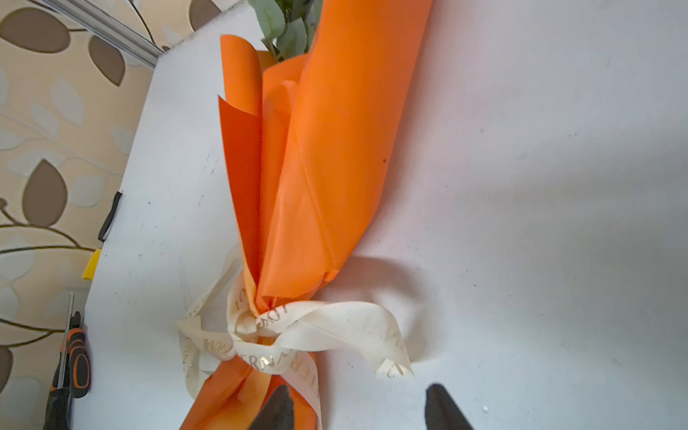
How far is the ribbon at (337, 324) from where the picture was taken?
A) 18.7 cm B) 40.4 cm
A
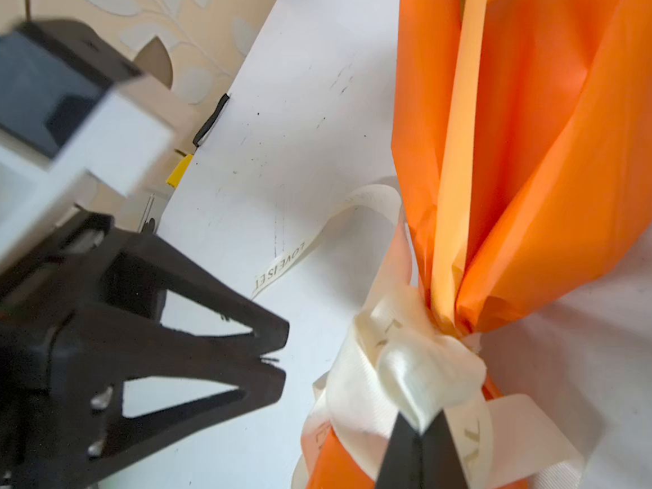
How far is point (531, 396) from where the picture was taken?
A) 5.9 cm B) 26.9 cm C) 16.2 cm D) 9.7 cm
C
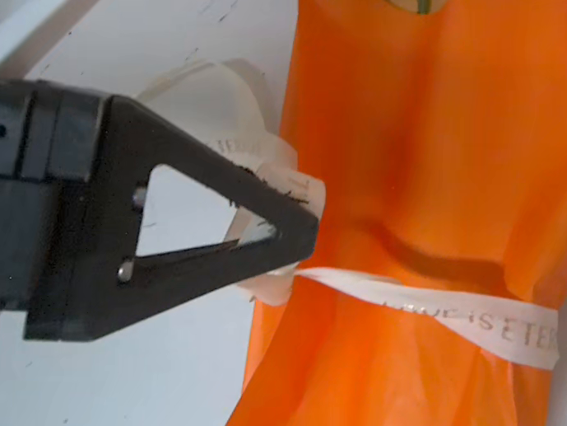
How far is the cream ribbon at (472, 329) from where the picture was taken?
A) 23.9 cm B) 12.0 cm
A
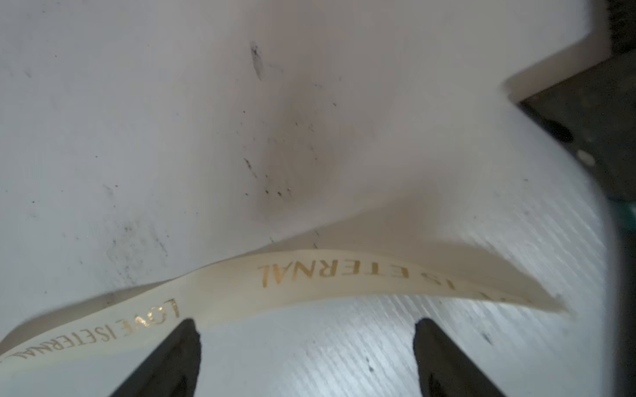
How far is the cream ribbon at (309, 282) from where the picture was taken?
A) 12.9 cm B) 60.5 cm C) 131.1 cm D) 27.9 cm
A
